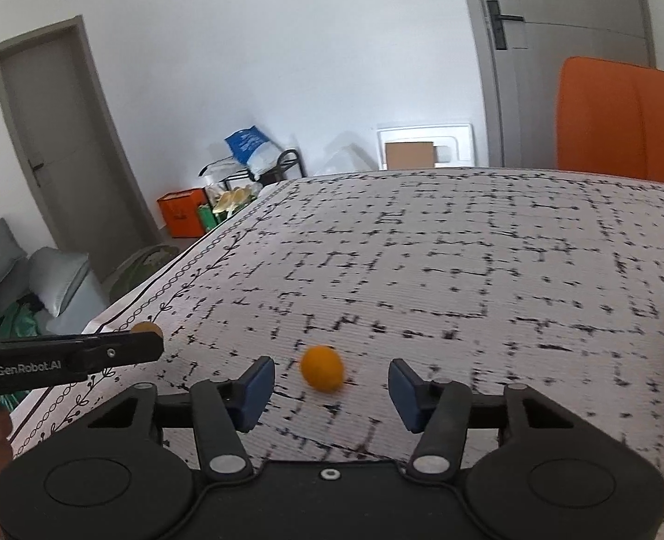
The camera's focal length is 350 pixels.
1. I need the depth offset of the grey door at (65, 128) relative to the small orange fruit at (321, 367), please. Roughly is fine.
164 cm.
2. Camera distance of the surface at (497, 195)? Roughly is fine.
34 cm.
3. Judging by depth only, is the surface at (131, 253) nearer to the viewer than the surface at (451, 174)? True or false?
False.
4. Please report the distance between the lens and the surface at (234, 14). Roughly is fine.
150 cm.
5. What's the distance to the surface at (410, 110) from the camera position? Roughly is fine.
151 cm.
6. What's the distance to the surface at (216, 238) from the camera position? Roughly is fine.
41 cm.
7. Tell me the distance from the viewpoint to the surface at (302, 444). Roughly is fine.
16 cm.
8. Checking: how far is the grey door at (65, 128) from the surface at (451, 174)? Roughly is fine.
270 cm.
